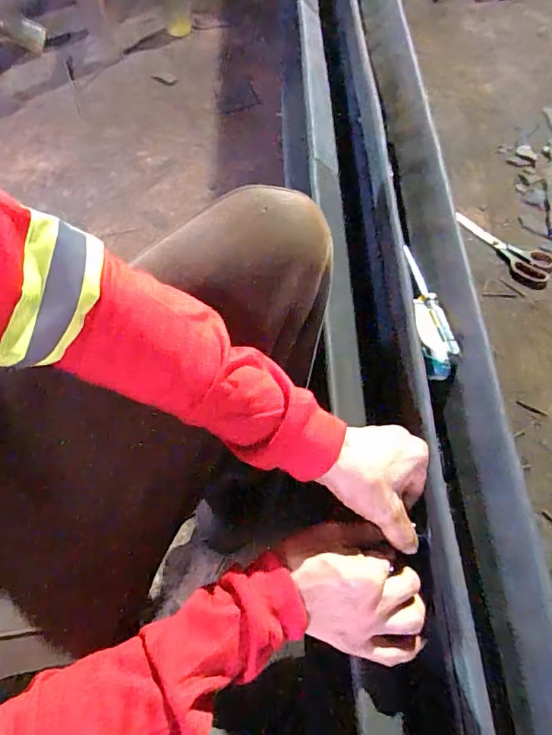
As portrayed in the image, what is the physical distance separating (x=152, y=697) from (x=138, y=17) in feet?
4.898

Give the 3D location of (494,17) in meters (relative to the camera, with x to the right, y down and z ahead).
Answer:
(0.591, -0.945, 1.231)

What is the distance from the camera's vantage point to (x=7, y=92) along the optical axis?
47.00 inches

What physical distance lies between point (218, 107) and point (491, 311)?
821 millimetres

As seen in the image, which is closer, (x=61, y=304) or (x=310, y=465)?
(x=61, y=304)

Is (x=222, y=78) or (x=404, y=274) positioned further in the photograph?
(x=222, y=78)

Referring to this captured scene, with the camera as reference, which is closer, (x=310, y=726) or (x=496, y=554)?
(x=496, y=554)

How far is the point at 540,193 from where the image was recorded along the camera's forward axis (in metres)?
0.911

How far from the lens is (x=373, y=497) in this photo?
33.2cm

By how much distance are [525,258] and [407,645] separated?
752 millimetres

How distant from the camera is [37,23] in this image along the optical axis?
120.3 cm

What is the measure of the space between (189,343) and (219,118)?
1.018 m

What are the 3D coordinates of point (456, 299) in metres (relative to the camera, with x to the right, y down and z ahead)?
(0.194, -0.073, 0.489)

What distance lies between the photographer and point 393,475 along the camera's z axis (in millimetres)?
338

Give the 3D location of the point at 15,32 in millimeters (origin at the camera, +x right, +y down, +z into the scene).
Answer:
(-682, -880, 1208)

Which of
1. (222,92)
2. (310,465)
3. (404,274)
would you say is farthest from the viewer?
(222,92)

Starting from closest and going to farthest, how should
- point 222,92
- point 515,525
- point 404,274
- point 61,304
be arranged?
point 61,304 < point 515,525 < point 404,274 < point 222,92

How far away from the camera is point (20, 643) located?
314mm

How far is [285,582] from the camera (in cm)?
32.3

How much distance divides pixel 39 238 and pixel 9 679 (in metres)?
0.294

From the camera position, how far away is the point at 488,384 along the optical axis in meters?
0.446

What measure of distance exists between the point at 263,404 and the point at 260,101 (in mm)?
1068

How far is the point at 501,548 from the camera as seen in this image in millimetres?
395
